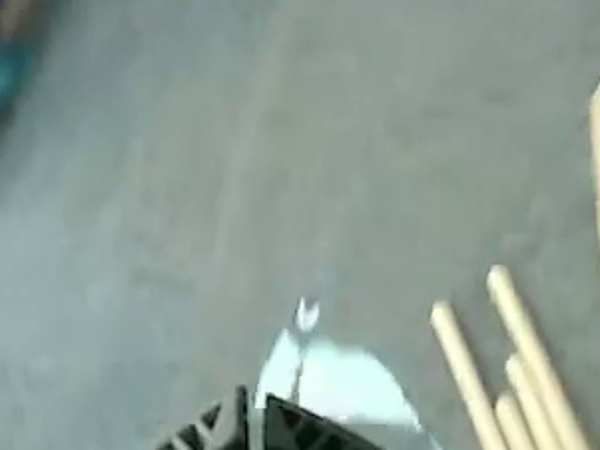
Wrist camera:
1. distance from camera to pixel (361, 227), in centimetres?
In camera coordinates, pixel (361, 227) has a depth of 29.9 cm.
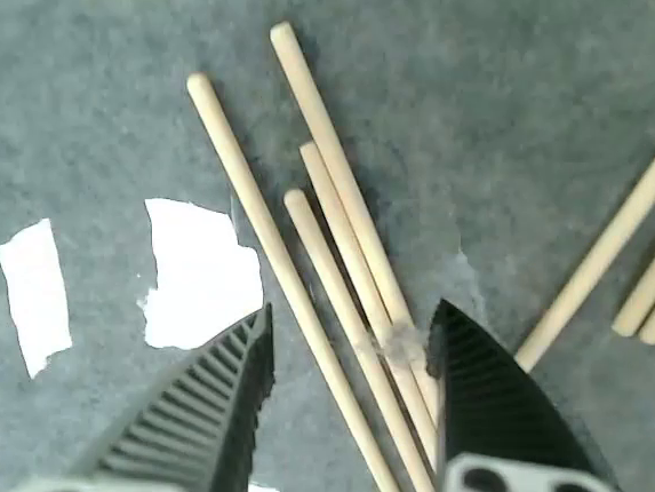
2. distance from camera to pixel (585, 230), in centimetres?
In camera coordinates, pixel (585, 230) has a depth of 14.6 cm.
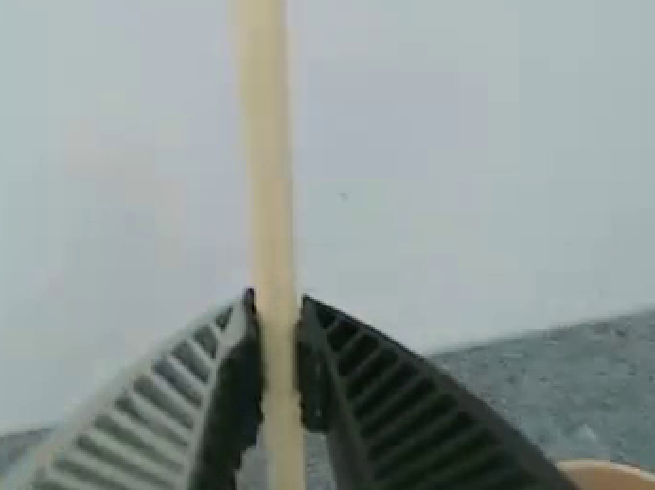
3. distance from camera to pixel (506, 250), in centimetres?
In camera coordinates, pixel (506, 250) has a depth of 55.3 cm.
